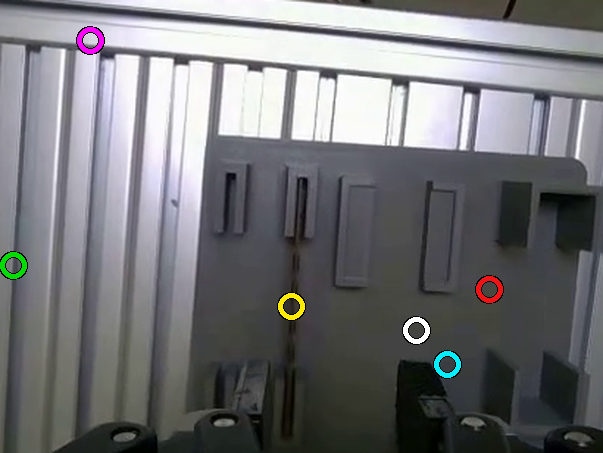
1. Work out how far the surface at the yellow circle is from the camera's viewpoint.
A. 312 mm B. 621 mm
A.
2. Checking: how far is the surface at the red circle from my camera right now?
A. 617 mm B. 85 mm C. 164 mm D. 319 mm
D.
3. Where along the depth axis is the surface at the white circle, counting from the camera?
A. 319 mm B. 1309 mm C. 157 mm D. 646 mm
A.
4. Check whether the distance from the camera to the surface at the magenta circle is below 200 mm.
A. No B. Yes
A.
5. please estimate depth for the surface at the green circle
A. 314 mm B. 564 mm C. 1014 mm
A.
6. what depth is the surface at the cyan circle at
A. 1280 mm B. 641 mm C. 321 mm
C.
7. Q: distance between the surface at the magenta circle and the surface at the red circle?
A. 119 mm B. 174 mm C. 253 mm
C.
